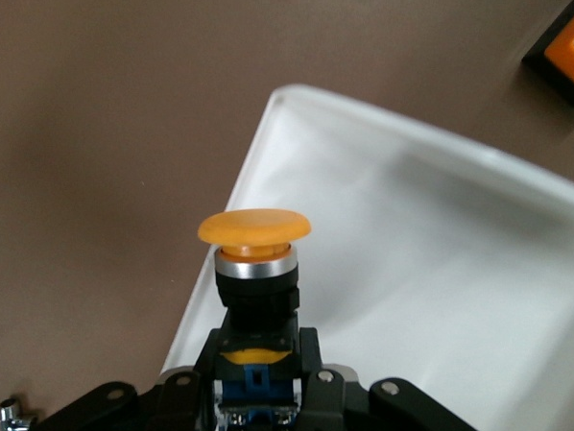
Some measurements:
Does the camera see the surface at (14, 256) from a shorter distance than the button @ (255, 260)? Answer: no
